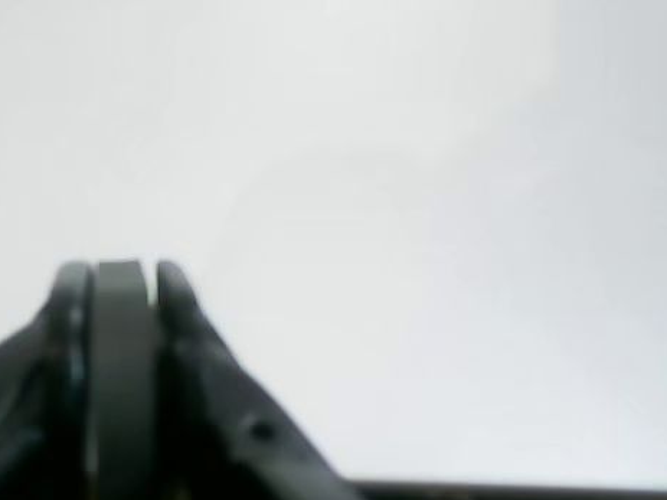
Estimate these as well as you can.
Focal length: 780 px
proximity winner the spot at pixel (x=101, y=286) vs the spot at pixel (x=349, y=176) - The spot at pixel (x=101, y=286)
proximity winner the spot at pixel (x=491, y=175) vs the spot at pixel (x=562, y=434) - The spot at pixel (x=562, y=434)
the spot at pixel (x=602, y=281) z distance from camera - 7 inches
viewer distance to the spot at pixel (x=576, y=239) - 7 inches
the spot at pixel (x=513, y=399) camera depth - 6 inches
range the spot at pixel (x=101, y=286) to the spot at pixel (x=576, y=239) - 4 inches
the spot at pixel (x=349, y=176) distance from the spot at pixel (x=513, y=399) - 2 inches
